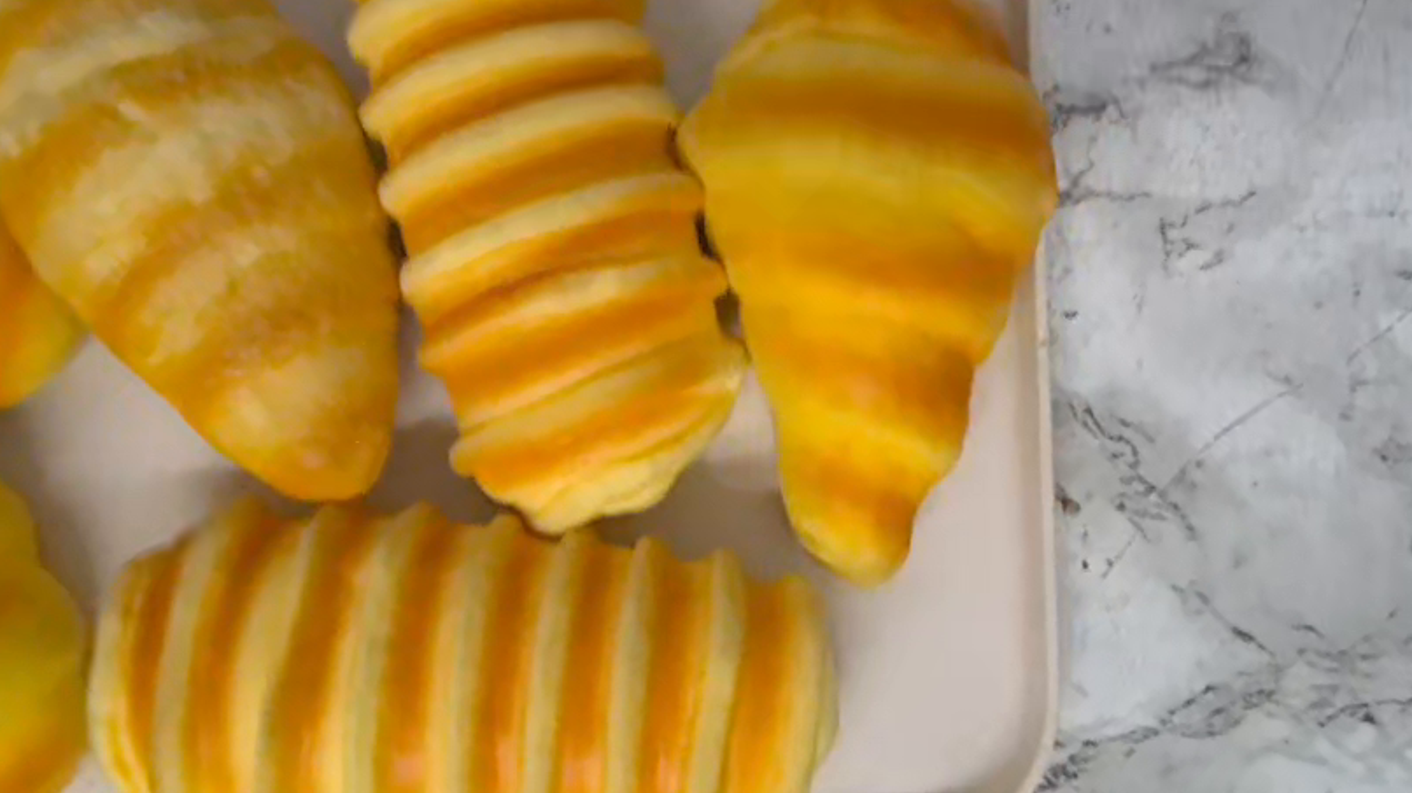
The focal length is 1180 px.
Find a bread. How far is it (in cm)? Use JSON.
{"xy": [177, 158], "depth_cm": 22.1}
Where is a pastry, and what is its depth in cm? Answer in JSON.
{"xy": [563, 282], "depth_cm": 23.5}
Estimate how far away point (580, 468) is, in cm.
24.0
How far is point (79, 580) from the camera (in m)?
0.262
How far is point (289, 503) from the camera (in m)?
0.266
